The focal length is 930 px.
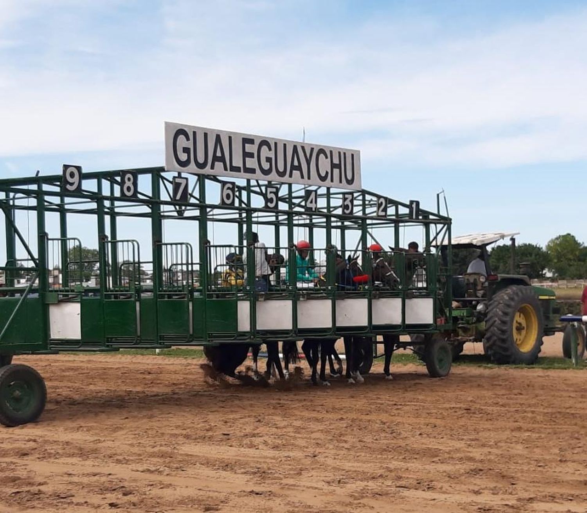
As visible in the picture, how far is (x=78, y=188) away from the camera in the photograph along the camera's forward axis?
11281mm

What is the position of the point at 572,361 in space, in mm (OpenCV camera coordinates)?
(5069, 1908, 16875)

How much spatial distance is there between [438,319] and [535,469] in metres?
8.28

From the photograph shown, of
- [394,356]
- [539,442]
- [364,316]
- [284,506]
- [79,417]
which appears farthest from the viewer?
[394,356]

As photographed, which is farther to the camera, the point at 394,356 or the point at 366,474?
the point at 394,356

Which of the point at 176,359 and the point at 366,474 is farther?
the point at 176,359

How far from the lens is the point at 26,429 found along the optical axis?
1018 cm

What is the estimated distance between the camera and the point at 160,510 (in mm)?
6430

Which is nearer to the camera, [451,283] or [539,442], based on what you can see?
[539,442]

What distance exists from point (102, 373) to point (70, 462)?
8789mm

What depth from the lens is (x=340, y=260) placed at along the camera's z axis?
14.3 metres

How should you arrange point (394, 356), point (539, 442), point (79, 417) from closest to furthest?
point (539, 442), point (79, 417), point (394, 356)

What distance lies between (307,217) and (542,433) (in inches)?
287

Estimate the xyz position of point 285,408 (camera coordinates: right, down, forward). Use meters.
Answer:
(-0.11, 1.91, 11.70)

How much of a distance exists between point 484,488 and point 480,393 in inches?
236

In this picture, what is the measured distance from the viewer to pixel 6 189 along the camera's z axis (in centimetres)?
1139

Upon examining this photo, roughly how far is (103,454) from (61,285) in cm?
422

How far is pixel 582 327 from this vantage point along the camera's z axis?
1867 centimetres

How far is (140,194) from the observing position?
12.4 meters

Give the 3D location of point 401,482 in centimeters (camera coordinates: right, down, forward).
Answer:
(83, 175, 718)

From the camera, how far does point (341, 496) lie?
6738 mm

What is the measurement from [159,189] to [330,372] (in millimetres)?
4874

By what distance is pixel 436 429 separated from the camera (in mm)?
9703
